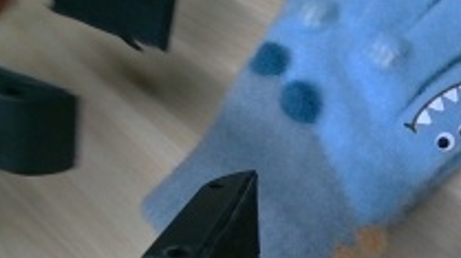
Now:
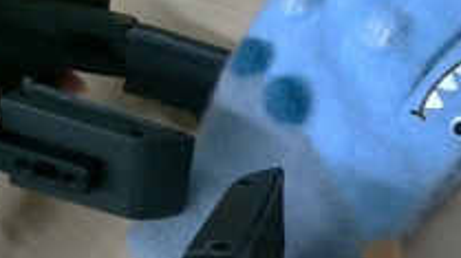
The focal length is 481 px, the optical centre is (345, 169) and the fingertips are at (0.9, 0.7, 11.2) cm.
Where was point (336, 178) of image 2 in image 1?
[338, 172]
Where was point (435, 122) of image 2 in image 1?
[424, 135]
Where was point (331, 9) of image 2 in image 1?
[344, 27]
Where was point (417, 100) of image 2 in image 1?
[411, 115]
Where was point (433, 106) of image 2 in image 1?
[423, 122]
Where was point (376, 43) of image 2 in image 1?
[380, 62]
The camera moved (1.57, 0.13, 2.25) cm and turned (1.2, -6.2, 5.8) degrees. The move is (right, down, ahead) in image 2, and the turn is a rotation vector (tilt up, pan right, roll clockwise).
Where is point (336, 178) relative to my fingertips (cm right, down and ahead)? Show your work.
In image 1: (338, 172)
Lens distortion: small
With the camera's turn undone = (338, 172) rotated by (-1.2, 6.2, -5.8) degrees = (391, 180)
Disparity in x = 391 - 336 = 55 px
Pixels from centre = 391 - 345 = 46 px
Depth = (focal length × move right - pixels from centre × move ahead) / disparity = (481 × 1.57 - 46 × 2.25) / 55 = (755.17 - 103.5) / 55 = 651.67 / 55 = 11.8 cm
Right of the camera = (x - centre x) × depth / focal length = (336 - 345) × 11.8 / 481 = -0.2 cm
Down from the camera = (y - centre y) × depth / focal length = (178 - 169) × 11.8 / 481 = 0.2 cm
Offset = (right, down, depth) - fingertips = (-0.2, 0.2, 11.8) - (0.9, 0.7, 11.2) = (-1.1, -0.5, 0.6) cm
Would the fingertips close on that exact spot? maybe
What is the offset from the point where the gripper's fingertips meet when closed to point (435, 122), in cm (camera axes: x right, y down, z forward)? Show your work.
In image 1: (424, 135)
Lens distortion: small
With the camera's turn undone = (424, 135) rotated by (-1.2, 6.2, -5.8) degrees = (475, 134)
Disparity in x = 475 - 435 = 40 px
Pixels from centre = 475 - 345 = 130 px
Depth = (focal length × move right - pixels from centre × move ahead) / disparity = (481 × 1.57 - 130 × 2.25) / 40 = (755.17 - 292.5) / 40 = 462.67 / 40 = 11.6 cm
Right of the camera = (x - centre x) × depth / focal length = (435 - 345) × 11.6 / 481 = 2.2 cm
Down from the camera = (y - centre y) × depth / focal length = (122 - 169) × 11.6 / 481 = -1.1 cm
Offset = (right, down, depth) - fingertips = (2.2, -1.1, 11.6) - (0.9, 0.7, 11.2) = (1.3, -1.8, 0.4) cm
Would the fingertips close on that exact spot? maybe
